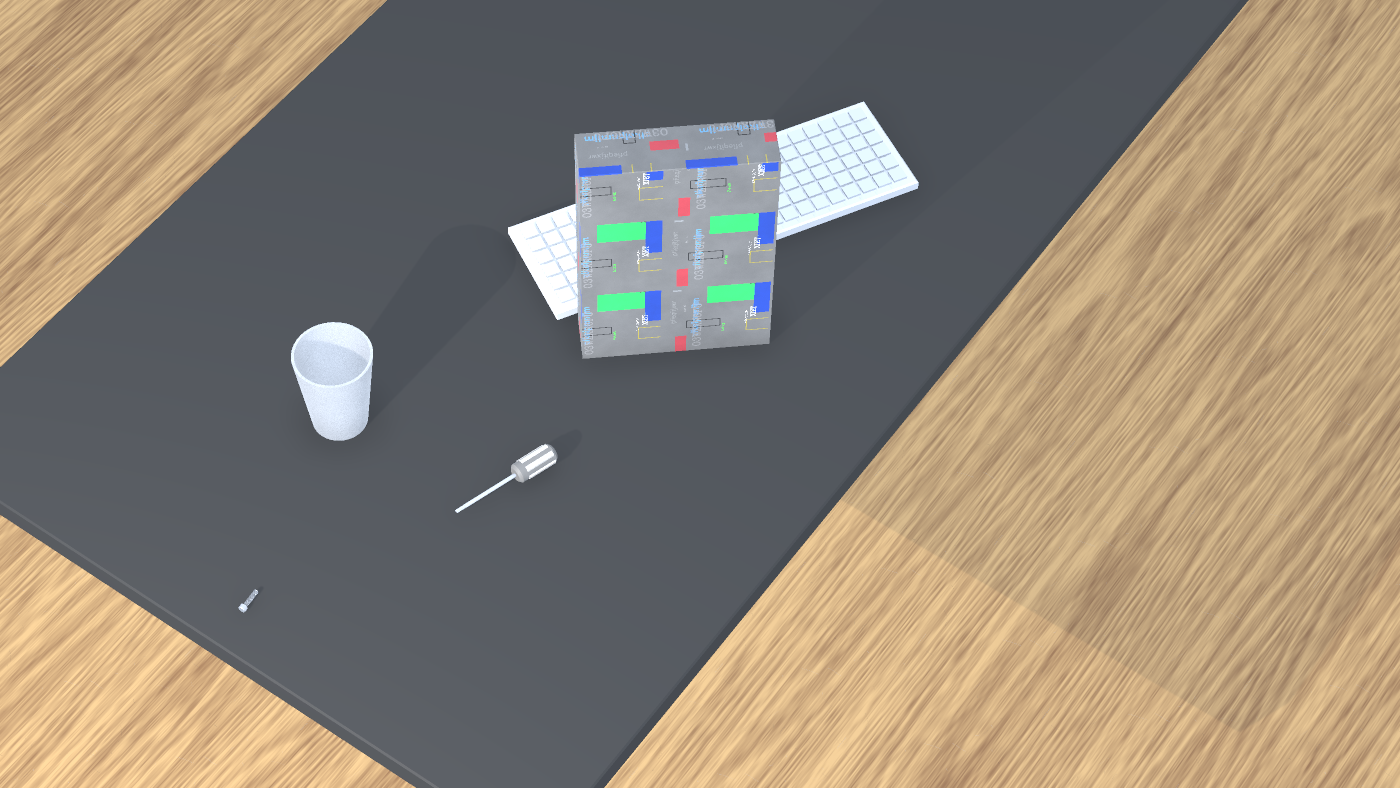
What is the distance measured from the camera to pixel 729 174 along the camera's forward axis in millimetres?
2953

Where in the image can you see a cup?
(335, 378)

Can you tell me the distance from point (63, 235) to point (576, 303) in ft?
4.01

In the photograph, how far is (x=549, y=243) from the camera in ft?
10.63

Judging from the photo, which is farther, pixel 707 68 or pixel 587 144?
pixel 707 68

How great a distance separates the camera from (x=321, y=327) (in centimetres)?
305.3

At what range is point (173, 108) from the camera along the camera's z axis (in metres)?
4.29

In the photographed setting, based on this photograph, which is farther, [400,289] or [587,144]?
[400,289]

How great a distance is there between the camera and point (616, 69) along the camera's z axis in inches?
134.27

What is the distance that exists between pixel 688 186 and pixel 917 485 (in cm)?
107.4

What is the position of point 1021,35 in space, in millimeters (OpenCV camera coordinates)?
(368, -411, 3454)

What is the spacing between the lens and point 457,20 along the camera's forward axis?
3449 mm

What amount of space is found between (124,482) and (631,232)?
578 mm

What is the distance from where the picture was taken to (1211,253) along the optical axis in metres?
4.18

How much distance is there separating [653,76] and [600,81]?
6.0cm

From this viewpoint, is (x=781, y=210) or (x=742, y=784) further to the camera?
(x=742, y=784)

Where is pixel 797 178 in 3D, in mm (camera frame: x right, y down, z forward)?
(107, -236, 3300)

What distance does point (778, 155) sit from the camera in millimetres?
2950
